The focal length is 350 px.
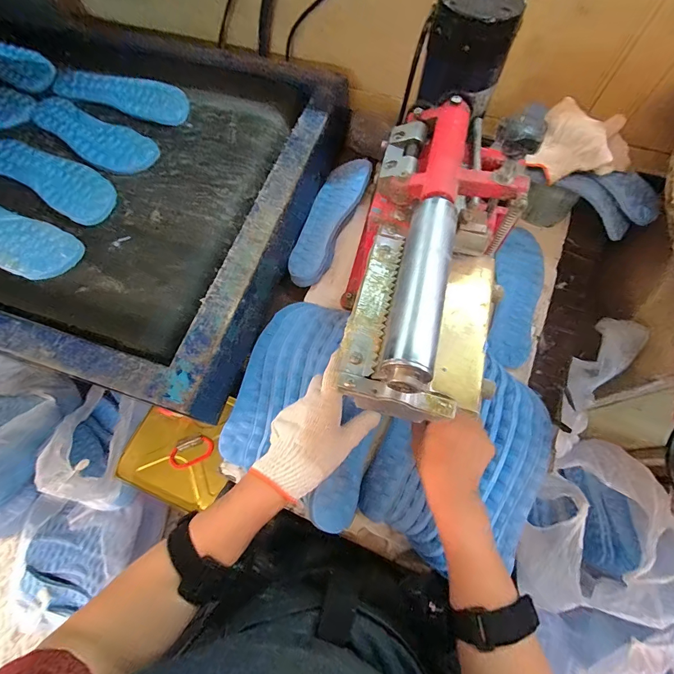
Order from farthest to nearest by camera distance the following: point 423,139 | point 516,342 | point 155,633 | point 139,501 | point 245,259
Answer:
point 139,501
point 516,342
point 245,259
point 423,139
point 155,633

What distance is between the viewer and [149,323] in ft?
1.440

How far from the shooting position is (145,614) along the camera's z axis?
0.286 meters

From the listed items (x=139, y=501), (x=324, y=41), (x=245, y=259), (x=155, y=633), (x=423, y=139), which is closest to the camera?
(x=155, y=633)

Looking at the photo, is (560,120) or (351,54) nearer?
(560,120)

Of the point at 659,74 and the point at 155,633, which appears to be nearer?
the point at 155,633

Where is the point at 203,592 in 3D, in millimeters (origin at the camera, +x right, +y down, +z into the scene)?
(-117, 224, 310)

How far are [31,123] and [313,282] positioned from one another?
53.3 centimetres

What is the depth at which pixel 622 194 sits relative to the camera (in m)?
0.498

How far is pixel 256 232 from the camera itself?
475 millimetres

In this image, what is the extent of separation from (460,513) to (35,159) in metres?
0.751

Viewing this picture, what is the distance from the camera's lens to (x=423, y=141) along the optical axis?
0.375 m

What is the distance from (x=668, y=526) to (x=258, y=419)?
30.25 inches

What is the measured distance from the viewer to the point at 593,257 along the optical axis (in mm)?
613

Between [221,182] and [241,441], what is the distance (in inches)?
14.63

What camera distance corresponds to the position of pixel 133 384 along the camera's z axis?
0.396m

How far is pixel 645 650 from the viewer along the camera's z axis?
1.911 ft

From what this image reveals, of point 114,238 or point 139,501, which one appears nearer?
point 114,238

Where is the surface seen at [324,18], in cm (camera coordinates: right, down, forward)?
(-2.0, -49.5, 54.9)

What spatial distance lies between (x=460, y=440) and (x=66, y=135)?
72.1cm

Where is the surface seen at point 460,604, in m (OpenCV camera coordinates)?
(0.108, 0.233, 0.309)

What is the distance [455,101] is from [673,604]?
0.825m

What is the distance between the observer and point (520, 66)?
52.2cm
